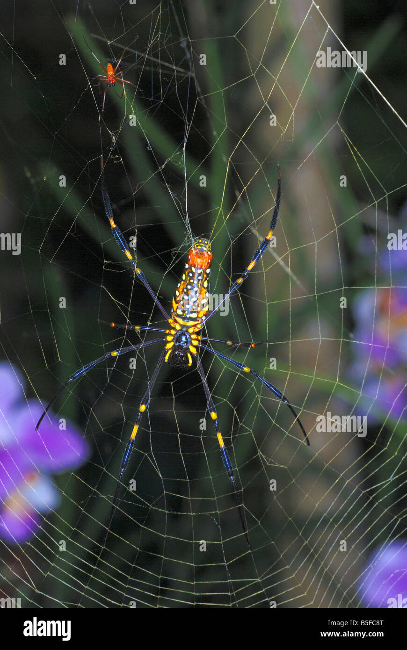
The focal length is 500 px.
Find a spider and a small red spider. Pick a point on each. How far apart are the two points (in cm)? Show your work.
Spider: at (185, 336), depth ≈ 16.7 cm
Small red spider: at (111, 76), depth ≈ 15.4 cm
Gap across the image ≈ 8.3 cm
Depth gap = 16.7 - 15.4 = 1.3 cm
Distance = √(gap across the image² + depth gap²) = √(8.3² + 1.3²) = 8.4 cm
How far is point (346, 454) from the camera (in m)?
0.184
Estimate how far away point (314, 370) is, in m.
0.180
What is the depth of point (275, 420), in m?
0.180
